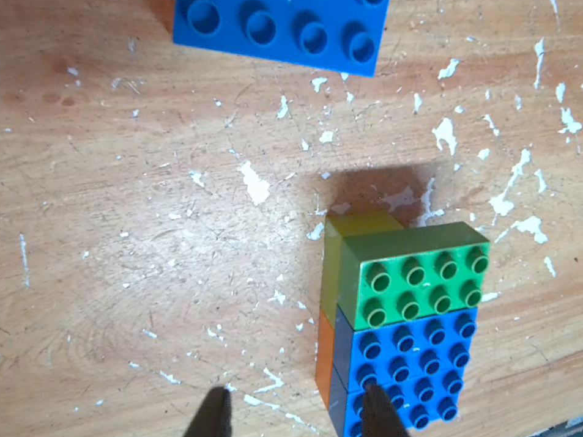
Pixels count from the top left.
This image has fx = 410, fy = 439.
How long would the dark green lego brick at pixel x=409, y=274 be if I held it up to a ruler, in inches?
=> roughly 2.6 inches
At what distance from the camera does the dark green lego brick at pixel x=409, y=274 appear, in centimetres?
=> roughly 16.6 centimetres
